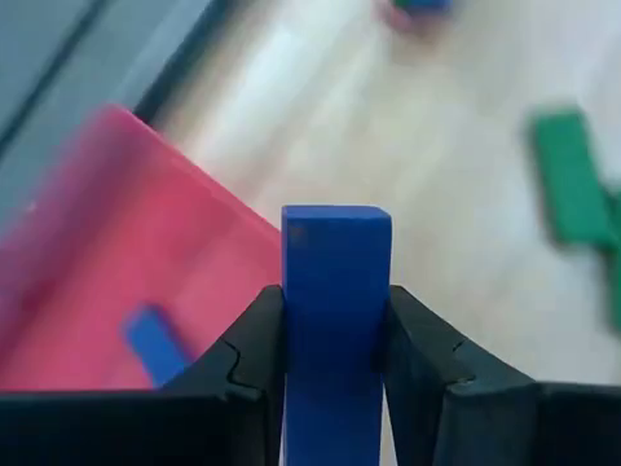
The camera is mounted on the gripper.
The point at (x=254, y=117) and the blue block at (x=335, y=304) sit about 0.218 m from each other.
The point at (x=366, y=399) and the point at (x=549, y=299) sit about 0.165 m from each other.
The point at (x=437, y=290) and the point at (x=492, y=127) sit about 0.100 m from each other.
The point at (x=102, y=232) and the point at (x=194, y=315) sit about 0.096 m from each other.
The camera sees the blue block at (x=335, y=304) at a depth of 0.097 m.
